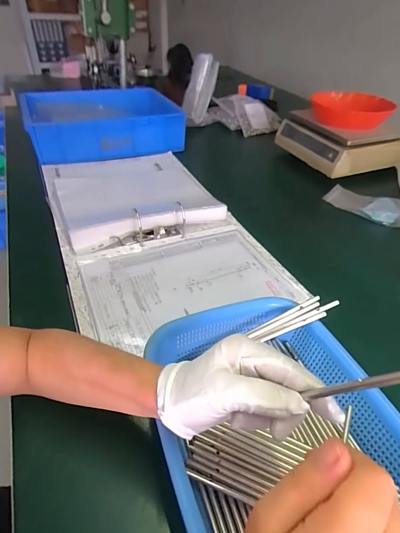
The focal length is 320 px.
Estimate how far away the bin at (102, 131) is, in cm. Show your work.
Edges: (25, 130), (185, 120)
Real size ~ 45.0 cm
Apparent size = sqrt((185 - 25)**2 + (130 - 120)**2) = 160 px
Distance from the camera = focal length * real size / apparent size = 320 * 45.0 / 160 = 90.0 cm
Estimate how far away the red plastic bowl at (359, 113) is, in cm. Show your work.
Edges: (311, 105), (396, 109)
Real size ~ 23.2 cm
Apparent size = sqrt((396 - 311)**2 + (109 - 105)**2) = 85 px
Distance from the camera = focal length * real size / apparent size = 320 * 23.2 / 85 = 87.3 cm
